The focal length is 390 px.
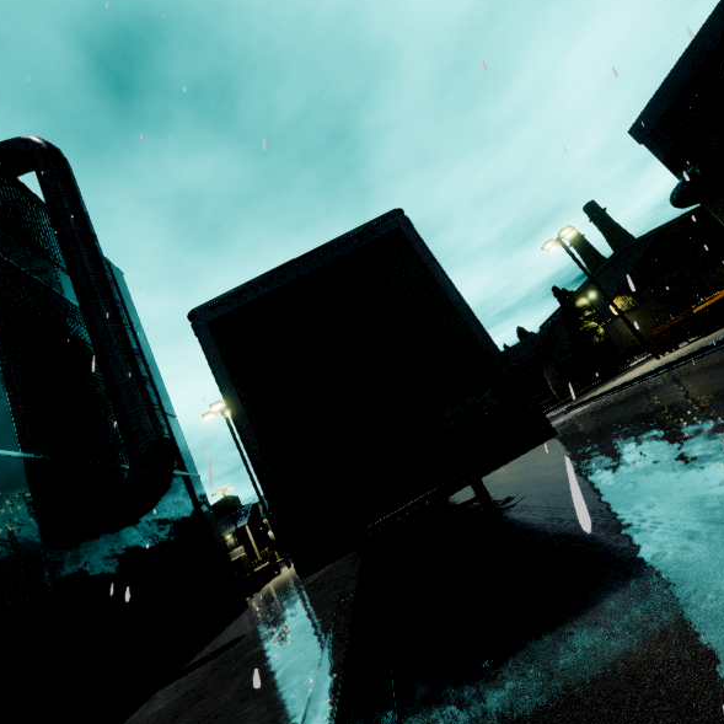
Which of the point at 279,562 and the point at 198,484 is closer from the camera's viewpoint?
the point at 198,484

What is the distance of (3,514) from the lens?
6.29m

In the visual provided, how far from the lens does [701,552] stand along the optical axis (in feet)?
9.87

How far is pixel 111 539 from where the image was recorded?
8.78m

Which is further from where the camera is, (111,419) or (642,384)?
(642,384)

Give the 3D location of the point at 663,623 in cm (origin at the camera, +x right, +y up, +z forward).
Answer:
(188, -164, 249)

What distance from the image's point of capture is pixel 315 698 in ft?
10.9

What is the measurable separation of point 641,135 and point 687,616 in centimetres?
2548

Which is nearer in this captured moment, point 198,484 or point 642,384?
point 198,484

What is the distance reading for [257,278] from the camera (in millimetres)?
4236

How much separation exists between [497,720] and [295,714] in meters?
1.82

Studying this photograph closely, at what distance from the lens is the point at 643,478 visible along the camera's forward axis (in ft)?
17.6

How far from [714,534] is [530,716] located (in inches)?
83.0

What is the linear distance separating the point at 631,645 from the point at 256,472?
9.85ft

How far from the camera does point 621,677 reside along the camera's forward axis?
224 centimetres

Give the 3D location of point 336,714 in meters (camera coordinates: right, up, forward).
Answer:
(-0.20, -2.63, 2.92)

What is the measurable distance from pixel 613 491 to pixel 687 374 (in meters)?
10.5

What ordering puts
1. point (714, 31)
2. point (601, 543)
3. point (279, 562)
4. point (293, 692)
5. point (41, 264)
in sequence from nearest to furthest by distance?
point (293, 692)
point (601, 543)
point (41, 264)
point (714, 31)
point (279, 562)

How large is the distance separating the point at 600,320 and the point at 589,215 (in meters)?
32.0

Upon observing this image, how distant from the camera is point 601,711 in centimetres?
209

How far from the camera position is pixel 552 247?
90.1 ft

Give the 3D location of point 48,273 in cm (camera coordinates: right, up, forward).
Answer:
(-982, 278, 1214)

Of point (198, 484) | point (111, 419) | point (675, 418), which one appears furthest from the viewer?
point (198, 484)
